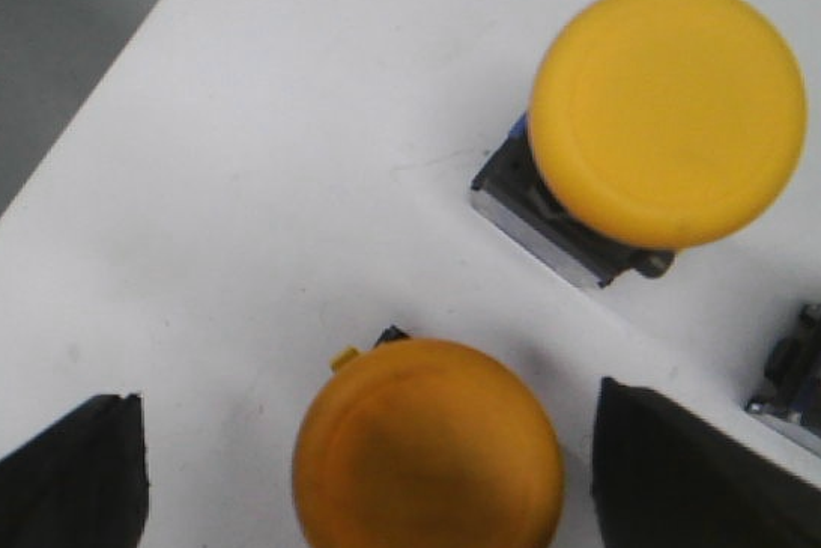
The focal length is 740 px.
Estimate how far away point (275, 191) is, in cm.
18.6
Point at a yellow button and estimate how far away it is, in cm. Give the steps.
Pixel: (668, 107)
Edges: (571, 212), (764, 18)
Apparent span = sqrt((764 - 571)**2 + (212 - 18)**2) = 274 px
Actual span ~ 3.8 cm
Depth = focal length * actual span / apparent span = 740 * 3.8 / 274 = 10.3 cm
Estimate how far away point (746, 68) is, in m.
0.106
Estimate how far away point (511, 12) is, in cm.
18.6
